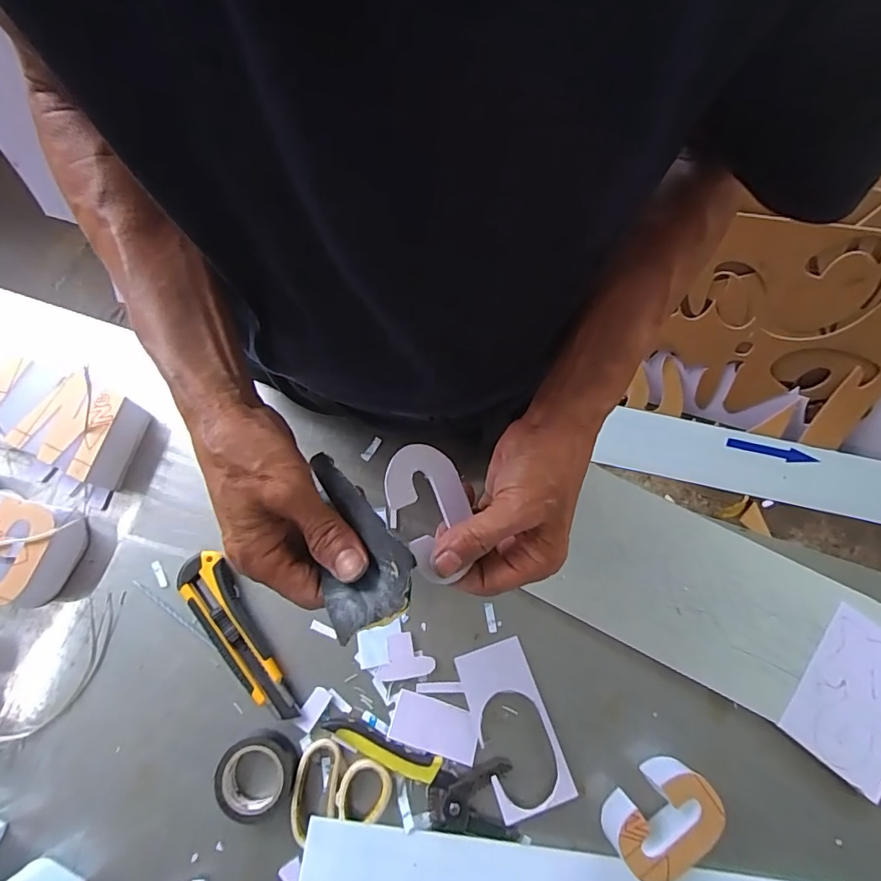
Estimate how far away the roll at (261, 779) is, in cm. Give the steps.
Edge pixels: (255, 734), (255, 821)
Actual size parallel to the image plane ≈ 7.1 cm
Apparent size = 821 - 734 = 87 px
Focal length ≈ 490 px
Distance = focal length × actual size / apparent size = 490 × 7.1 / 87 = 40.0 cm
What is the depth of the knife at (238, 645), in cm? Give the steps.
Edge pixels: (197, 553), (282, 719)
Actual size parallel to the image plane ≈ 16.1 cm
Apparent size = √((282 - 197)² + (719 - 553)²) = 186 px
Distance = focal length × actual size / apparent size = 490 × 16.1 / 186 = 42.4 cm
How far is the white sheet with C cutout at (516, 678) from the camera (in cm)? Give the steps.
Edge pixels: (481, 647), (543, 812)
Actual size parallel to the image plane ≈ 14.8 cm
Apparent size = √((543 - 481)² + (812 - 647)²) = 176 px
Distance = focal length × actual size / apparent size = 490 × 14.8 / 176 = 41.2 cm
